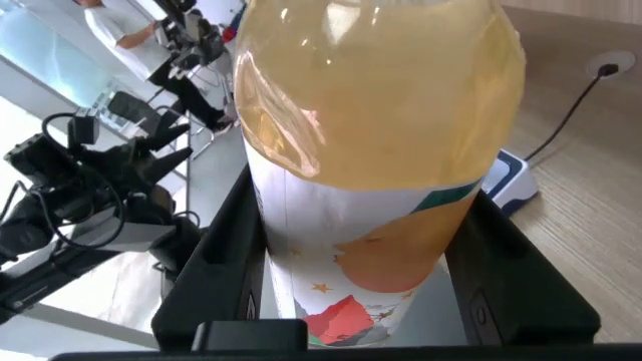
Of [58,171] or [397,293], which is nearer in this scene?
[397,293]

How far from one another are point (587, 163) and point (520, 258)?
0.494 metres

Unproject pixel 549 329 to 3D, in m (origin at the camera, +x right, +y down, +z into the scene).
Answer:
(0.045, 0.030, 0.063)

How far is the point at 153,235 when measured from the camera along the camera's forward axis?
0.478 metres

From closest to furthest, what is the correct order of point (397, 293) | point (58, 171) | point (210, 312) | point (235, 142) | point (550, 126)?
point (210, 312) → point (397, 293) → point (58, 171) → point (550, 126) → point (235, 142)

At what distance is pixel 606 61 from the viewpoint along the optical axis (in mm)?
529

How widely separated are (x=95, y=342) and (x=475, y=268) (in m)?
1.924

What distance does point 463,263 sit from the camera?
3.69 inches

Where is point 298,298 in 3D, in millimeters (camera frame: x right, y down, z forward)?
(-7, 40, 109)

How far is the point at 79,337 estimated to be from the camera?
4.808 feet

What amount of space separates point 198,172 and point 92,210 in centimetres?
245.3

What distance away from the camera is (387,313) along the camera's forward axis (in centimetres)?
11.5

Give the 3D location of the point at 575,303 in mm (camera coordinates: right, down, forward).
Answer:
(53, 26, 68)

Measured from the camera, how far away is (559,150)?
0.485 meters

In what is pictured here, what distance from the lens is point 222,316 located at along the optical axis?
2.68 inches

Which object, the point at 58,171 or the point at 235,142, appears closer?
the point at 58,171

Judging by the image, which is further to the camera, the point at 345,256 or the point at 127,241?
the point at 127,241

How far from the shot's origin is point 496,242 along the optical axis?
0.277 ft

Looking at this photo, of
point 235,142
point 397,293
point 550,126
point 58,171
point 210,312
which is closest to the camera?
point 210,312

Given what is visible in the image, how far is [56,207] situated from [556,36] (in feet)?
2.869

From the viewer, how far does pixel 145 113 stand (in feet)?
9.435

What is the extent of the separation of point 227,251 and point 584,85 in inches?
25.70

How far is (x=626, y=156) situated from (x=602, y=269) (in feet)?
0.538
